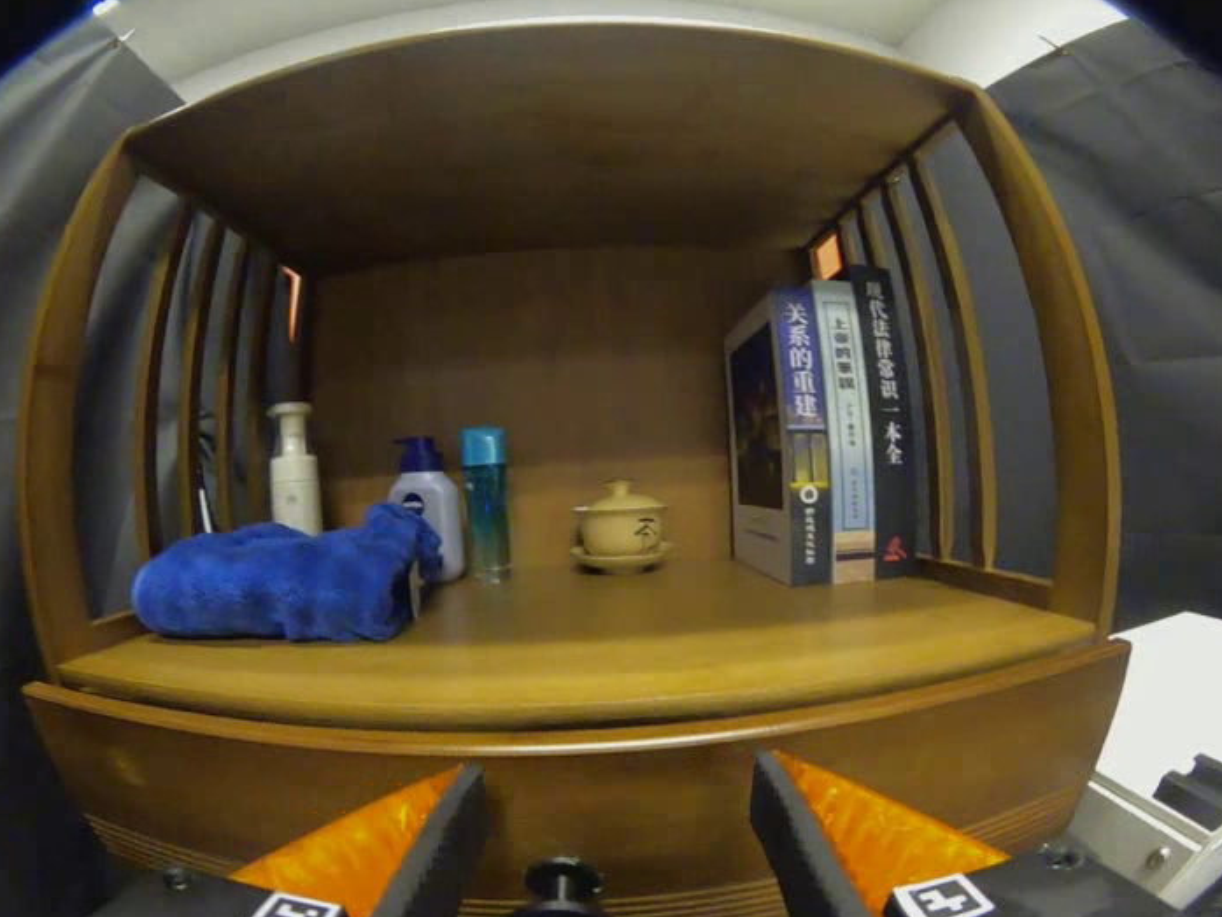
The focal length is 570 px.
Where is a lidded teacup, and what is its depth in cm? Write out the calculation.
Pixel: (621, 523)
Edge pixels: (575, 527), (663, 527)
Size in the image = 663 - 575 = 88 px
Real size ~ 7.4 cm
Distance from the camera = focal length * real size / size in the image = 570 * 7.4 / 88 = 47.9 cm
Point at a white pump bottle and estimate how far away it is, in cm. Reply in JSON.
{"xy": [293, 467], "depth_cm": 44.6}
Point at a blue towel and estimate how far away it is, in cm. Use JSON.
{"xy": [286, 581], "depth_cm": 26.5}
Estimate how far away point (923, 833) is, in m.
0.092
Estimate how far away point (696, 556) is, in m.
0.565
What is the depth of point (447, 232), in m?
0.458
